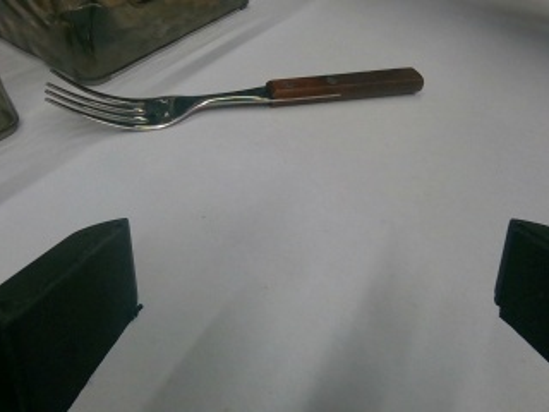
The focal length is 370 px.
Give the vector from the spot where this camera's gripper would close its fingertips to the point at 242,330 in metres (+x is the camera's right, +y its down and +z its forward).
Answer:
(-0.023, 0.035, 0.011)

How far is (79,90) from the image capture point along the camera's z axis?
0.190 metres

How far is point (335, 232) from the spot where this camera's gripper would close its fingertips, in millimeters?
44

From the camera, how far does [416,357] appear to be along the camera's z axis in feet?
0.408

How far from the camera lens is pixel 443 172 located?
0.186m

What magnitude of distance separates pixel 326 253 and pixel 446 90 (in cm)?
15.9

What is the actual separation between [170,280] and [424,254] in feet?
0.330

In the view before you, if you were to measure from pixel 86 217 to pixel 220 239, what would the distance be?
0.171 ft

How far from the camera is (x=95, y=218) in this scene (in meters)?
0.144

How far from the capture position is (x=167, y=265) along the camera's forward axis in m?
0.135

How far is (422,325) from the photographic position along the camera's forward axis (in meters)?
0.132

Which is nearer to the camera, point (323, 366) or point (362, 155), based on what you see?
point (323, 366)

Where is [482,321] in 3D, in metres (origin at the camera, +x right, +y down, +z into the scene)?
(0.078, 0.043, 0.136)

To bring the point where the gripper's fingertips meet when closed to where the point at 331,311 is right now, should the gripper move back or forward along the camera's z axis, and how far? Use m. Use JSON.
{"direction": "forward", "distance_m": 0.019}

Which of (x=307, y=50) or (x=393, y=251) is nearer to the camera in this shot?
(x=393, y=251)

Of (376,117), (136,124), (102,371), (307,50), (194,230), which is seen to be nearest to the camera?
(102,371)

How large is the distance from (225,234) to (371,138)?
9.8 centimetres

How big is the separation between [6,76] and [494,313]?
252mm

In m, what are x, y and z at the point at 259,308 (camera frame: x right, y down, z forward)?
(-0.005, 0.035, 0.129)

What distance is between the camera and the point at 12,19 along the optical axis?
19.1 cm

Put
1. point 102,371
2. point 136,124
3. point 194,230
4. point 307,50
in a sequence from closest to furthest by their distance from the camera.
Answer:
point 102,371 < point 194,230 < point 136,124 < point 307,50

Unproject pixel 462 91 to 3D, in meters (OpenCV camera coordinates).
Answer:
(0.122, -0.074, 0.238)

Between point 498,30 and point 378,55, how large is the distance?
139 millimetres

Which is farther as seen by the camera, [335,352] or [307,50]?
[307,50]

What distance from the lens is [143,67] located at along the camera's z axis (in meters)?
0.210

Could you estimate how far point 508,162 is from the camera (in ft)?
0.649

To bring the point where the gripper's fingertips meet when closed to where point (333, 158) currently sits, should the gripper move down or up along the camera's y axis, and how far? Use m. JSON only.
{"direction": "up", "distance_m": 0.030}
